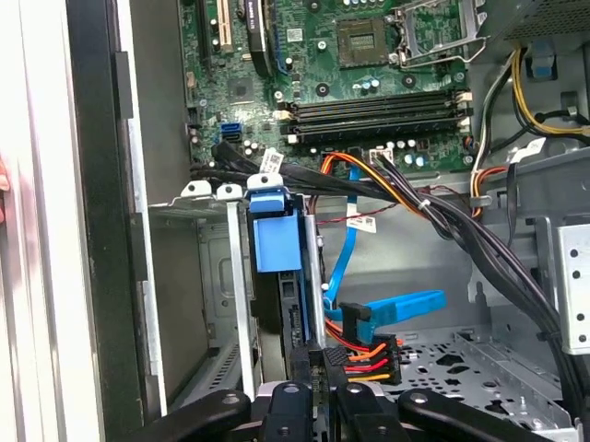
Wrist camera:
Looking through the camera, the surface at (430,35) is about 312 millimeters away.
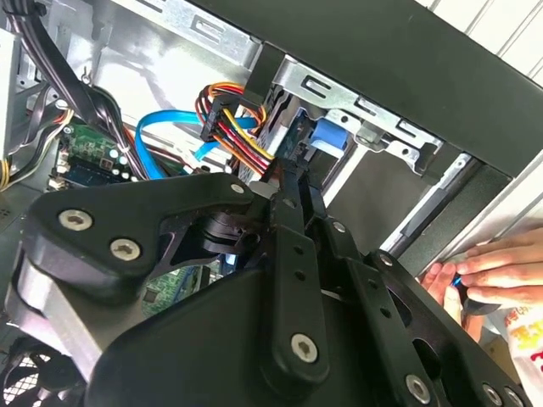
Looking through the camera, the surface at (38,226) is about 64 millimeters away.
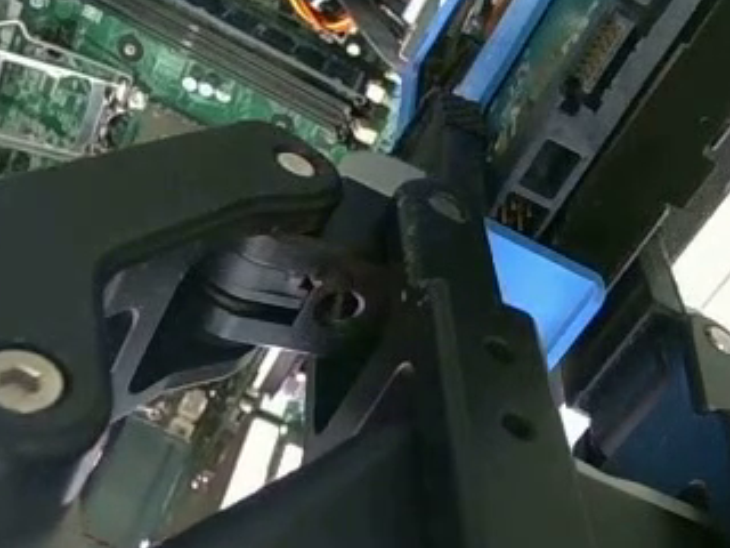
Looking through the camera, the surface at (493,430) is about 78 millimeters away.
